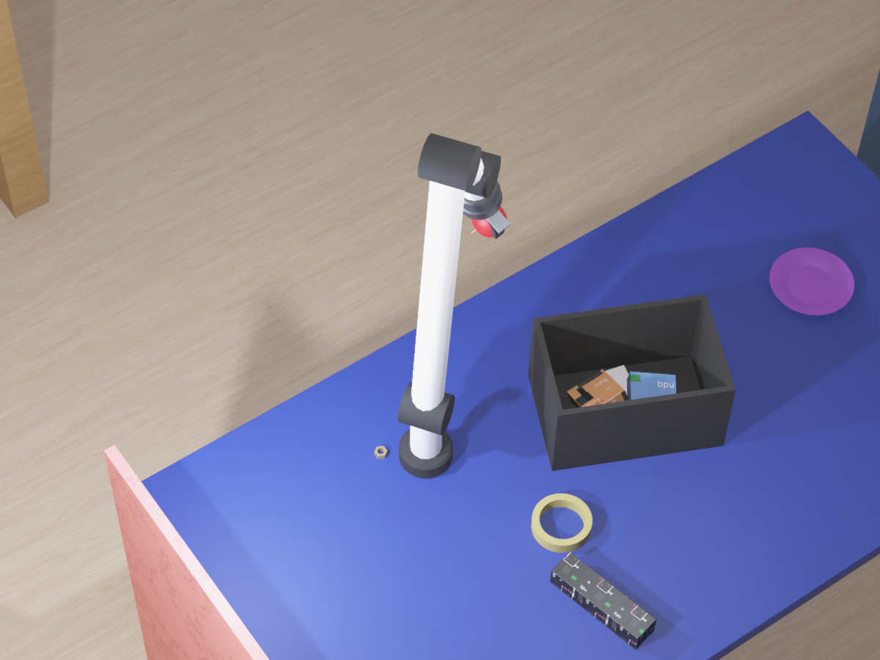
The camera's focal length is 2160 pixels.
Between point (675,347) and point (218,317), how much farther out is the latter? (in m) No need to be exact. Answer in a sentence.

The gap is 0.9 meters.

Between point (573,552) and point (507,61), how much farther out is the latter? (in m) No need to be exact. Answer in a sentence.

The gap is 1.6 meters.

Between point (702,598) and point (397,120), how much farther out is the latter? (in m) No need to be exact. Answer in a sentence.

The gap is 1.5 meters.

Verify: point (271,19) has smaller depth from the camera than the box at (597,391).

No.

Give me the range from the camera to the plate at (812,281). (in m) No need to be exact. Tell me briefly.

Roughly 3.9 meters from the viewpoint.

